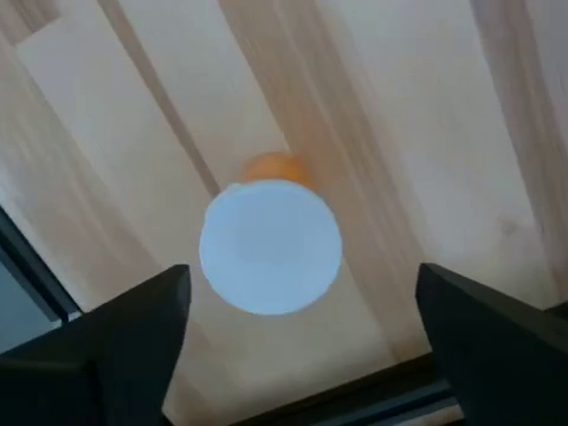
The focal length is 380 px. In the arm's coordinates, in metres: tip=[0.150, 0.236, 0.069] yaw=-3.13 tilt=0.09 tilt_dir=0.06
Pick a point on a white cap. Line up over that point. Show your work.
White cap: at (271, 250)
Where the gripper would land: (307, 265)
Gap right in the picture ≈ -0.011 m
Gap up in the picture ≈ 0.005 m
Picture right, in the arm's axes = (cos(yaw), sin(yaw)) = (cos(-3.13), sin(-3.13)) = (-1.000, -0.012)
Picture up, in the arm's axes = (-sin(yaw), cos(yaw)) = (0.012, -1.000)
Move = gap right × picture right + gap up × picture up = -0.011 × (-1.000, -0.012) + 0.005 × (0.012, -1.000) = (0.011, -0.005) m
New position = tip + move = (0.150, 0.236) + (0.011, -0.005) = (0.161, 0.231) m
Distance to move = √(0.011² + (-0.005)²) = 0.012 m
Already lined up (within 0.02 m)? 0.012 < 0.02, so yes
